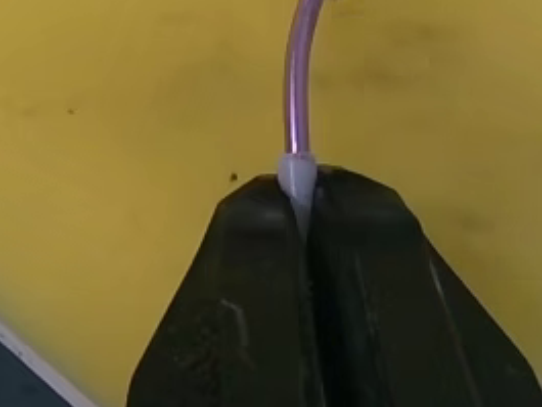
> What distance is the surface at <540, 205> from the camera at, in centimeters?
12.4 cm
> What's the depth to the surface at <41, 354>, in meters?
0.121 m
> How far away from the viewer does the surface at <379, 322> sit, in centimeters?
7.1 cm
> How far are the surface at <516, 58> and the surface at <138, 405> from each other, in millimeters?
84 mm
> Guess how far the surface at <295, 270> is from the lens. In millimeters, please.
76 mm
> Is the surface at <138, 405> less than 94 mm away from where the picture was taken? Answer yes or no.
Yes
